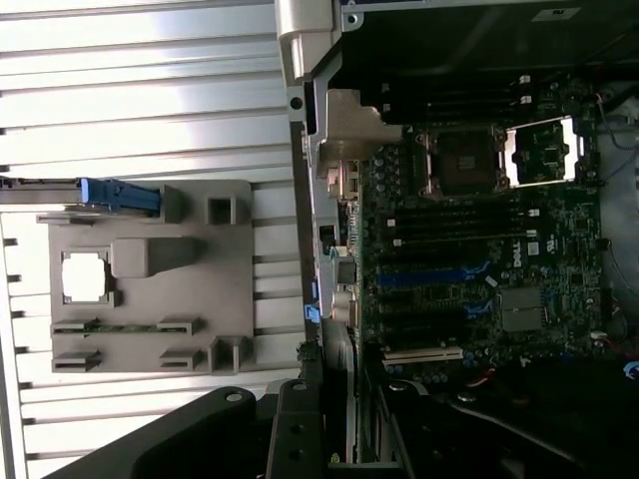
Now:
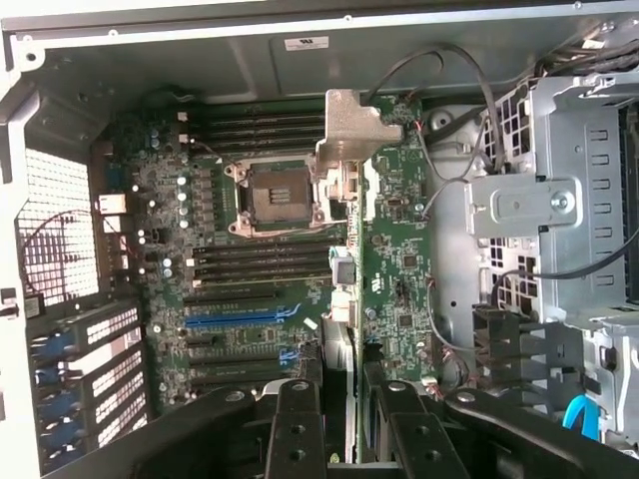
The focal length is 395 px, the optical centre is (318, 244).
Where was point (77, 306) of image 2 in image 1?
hidden
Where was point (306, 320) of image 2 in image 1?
[487, 278]
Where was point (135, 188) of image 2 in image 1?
hidden
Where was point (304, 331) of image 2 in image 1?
[485, 289]
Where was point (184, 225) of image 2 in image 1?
[380, 188]
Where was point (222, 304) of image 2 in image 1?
[410, 264]
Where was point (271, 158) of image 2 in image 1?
[458, 127]
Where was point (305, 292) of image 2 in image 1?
[486, 252]
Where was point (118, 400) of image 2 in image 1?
hidden
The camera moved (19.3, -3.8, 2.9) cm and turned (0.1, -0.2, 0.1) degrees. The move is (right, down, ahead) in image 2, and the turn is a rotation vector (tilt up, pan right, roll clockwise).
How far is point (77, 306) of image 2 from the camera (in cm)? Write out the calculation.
Same point in image 1: hidden, so can't triangulate
Depth by eye ≈ 31.2 cm
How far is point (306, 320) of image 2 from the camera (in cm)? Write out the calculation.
Same point in image 1: (487, 278)
Lens distortion: small
With the camera's turn undone = (487, 278) rotated by (-0.1, 0.2, -0.1) degrees = (489, 278)
Parallax in x = 489 − 306 = 183 px
Pixels from centre = 489 − 318 = 171 px
Depth = (focal length × move right − pixels from centre × move ahead) ÷ parallax = (395 × 19.3 − 171 × 2.9) ÷ 183 = (7623.5 − 495.9) ÷ 183 = 7127.6 ÷ 183 = 38.9 cm
